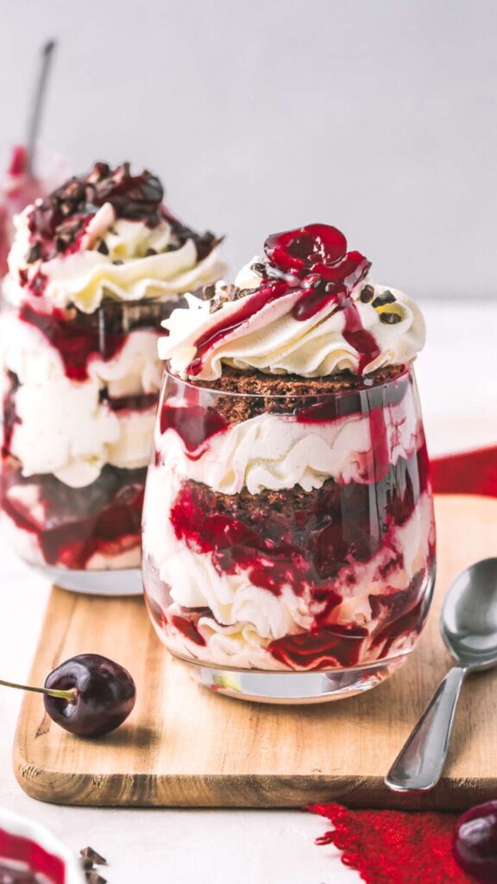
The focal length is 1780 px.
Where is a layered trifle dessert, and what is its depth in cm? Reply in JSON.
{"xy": [292, 469], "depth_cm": 47.5}
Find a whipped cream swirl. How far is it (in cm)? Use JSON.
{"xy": [294, 320], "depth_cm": 48.3}
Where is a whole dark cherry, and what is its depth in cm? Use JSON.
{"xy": [91, 695], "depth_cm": 49.9}
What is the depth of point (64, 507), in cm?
58.0
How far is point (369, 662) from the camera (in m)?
0.505
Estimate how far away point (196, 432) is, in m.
0.489
